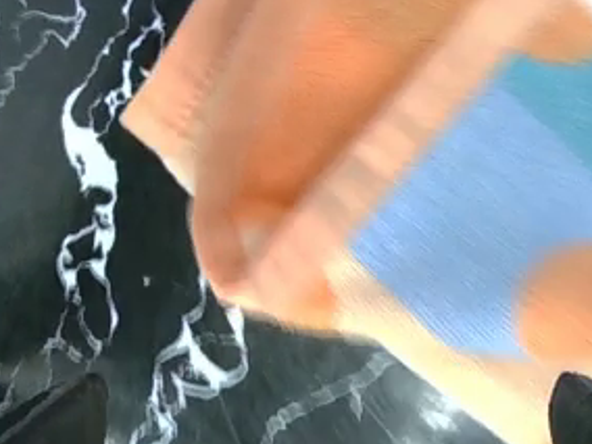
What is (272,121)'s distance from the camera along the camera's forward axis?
0.734 ft

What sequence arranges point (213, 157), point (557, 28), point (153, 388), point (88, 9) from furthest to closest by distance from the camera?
point (153, 388) > point (88, 9) > point (213, 157) > point (557, 28)

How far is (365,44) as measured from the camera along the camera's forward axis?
221 millimetres

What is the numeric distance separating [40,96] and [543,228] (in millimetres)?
164

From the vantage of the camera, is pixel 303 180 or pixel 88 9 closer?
pixel 303 180

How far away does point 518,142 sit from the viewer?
0.21m

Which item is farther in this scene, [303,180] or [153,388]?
[153,388]

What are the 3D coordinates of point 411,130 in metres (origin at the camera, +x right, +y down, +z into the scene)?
(0.030, -0.024, 0.215)

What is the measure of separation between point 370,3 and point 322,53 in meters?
0.02

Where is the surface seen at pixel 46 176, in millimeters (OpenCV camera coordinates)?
(-82, -15, 277)

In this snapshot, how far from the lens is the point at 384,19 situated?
0.22 metres

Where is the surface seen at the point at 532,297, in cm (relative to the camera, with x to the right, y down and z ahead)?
(6.1, 1.9, 20.7)

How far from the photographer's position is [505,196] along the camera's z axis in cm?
21.1

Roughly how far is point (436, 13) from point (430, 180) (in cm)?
4.3

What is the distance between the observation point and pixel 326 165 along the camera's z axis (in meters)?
0.22

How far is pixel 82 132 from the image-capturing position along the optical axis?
0.27m

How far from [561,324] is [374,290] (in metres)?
0.05

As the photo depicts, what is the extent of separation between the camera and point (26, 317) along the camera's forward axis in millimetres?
295

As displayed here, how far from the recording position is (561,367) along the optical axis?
0.689 feet

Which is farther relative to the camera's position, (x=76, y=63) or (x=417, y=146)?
(x=76, y=63)

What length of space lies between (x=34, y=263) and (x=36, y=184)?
0.03 m

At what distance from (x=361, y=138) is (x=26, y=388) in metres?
0.17

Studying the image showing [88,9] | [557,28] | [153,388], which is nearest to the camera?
[557,28]
